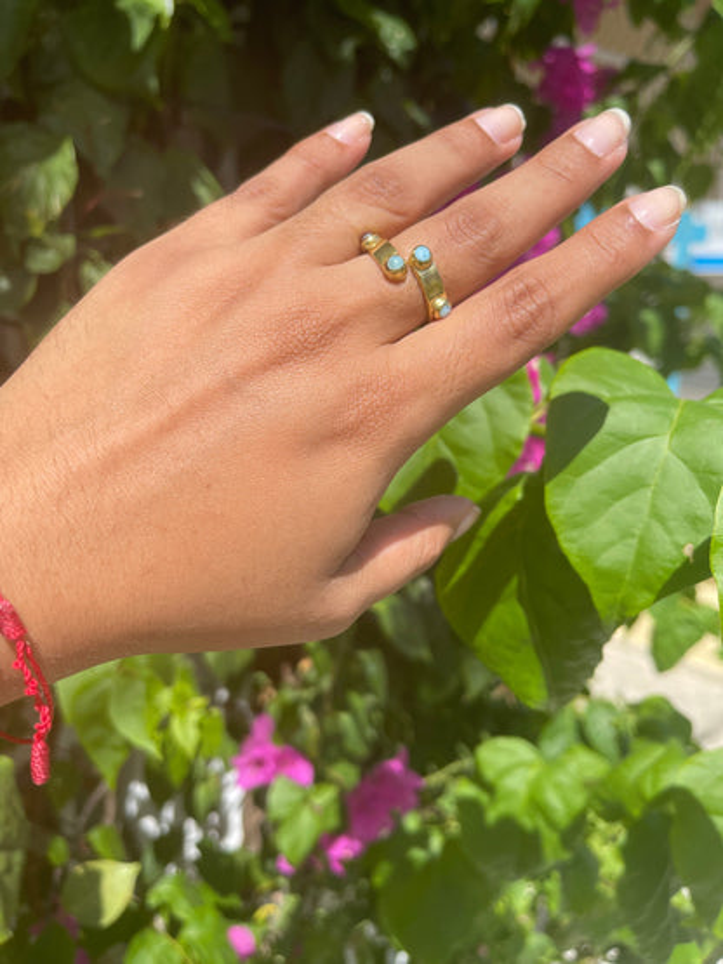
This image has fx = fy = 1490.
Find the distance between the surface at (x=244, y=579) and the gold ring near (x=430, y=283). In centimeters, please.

8.8

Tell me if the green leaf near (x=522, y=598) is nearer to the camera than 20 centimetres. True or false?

false

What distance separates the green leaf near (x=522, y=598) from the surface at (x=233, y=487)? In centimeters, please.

7.8

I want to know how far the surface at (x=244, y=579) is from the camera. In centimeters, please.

35.8

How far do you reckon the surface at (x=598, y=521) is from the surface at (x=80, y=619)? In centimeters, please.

12.5

